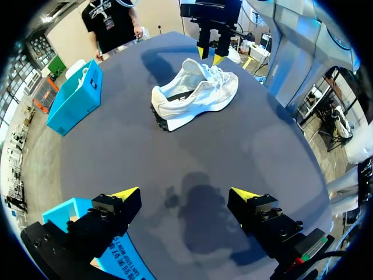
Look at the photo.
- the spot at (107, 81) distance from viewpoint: 510mm
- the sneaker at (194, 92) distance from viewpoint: 265mm
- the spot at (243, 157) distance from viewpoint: 291mm
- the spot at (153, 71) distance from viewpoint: 479mm
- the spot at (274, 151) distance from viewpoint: 283mm
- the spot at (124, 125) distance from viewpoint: 371mm
